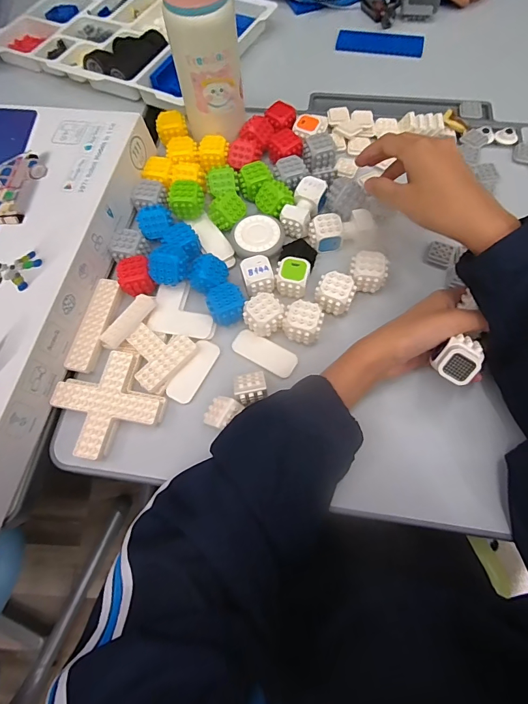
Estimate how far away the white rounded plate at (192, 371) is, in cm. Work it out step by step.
Opposite edges: (211, 342), (174, 401)
Physical size ≈ 6.8 cm
Size in the image = √((211 - 174)² + (401 - 342)²) = 70 px
Focal length ≈ 390 px
Depth = focal length × physical size / size in the image = 390 × 6.8 / 70 = 37.9 cm
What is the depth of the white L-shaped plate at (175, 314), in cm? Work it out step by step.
Opposite edges: (148, 325), (215, 325)
Physical size ≈ 7.1 cm
Size in the image = 215 - 148 = 67 px
Depth = focal length × physical size / size in the image = 390 × 7.1 / 67 = 41.3 cm
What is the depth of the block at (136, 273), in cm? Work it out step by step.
Opposite edges: (134, 256), (147, 295)
Physical size ≈ 4.4 cm
Size in the image = √((147 - 134)² + (295 - 256)²) = 41 px
Depth = focal length × physical size / size in the image = 390 × 4.4 / 41 = 41.9 cm
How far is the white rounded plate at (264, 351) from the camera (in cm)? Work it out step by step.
Opposite edges: (236, 337), (294, 370)
Physical size ≈ 6.6 cm
Size in the image = √((294 - 236)² + (370 - 337)²) = 67 px
Depth = focal length × physical size / size in the image = 390 × 6.6 / 67 = 38.4 cm
